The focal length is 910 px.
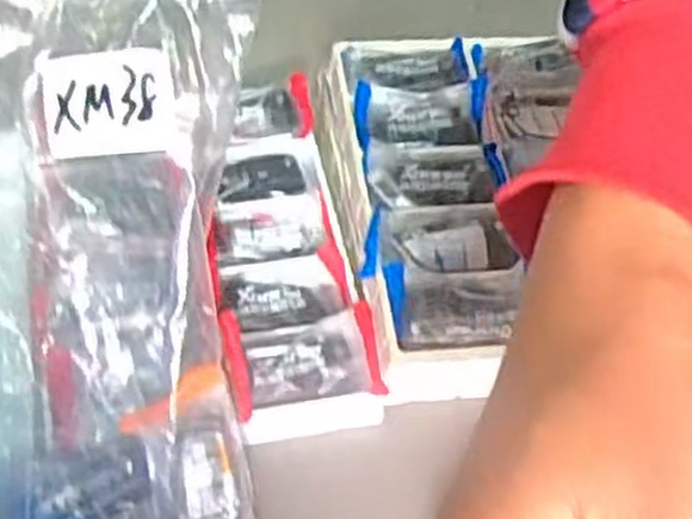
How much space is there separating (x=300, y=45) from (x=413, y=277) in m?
0.26

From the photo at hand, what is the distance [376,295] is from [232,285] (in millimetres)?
81

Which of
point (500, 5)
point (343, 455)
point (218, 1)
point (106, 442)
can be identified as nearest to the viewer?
point (218, 1)

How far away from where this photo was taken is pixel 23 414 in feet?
1.36

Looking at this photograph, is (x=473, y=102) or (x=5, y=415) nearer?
(x=5, y=415)

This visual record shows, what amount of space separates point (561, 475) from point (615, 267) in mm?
44

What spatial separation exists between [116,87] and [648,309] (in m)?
0.26

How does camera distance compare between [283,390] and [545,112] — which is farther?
[545,112]

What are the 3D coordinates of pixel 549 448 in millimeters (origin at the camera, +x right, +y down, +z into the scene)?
(34, 32, 153)

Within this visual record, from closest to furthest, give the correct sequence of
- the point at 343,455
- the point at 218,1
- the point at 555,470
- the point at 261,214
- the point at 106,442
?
the point at 555,470
the point at 218,1
the point at 106,442
the point at 343,455
the point at 261,214

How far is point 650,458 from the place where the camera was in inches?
5.87

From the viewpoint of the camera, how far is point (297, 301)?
50.2 cm

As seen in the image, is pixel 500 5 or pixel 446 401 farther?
pixel 500 5

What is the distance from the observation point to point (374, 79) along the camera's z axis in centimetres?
57.0

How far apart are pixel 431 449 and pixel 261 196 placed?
0.589 ft

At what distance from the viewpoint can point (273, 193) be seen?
1.792 feet

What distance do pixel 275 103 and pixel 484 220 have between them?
6.28 inches

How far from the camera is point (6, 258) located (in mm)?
392

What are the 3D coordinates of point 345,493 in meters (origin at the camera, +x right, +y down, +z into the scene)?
(0.000, 0.121, 0.464)

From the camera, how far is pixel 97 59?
37.0 centimetres

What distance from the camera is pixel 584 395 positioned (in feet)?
0.52

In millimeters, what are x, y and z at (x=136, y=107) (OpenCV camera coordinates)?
(-85, -61, 369)

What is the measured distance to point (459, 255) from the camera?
0.50 metres
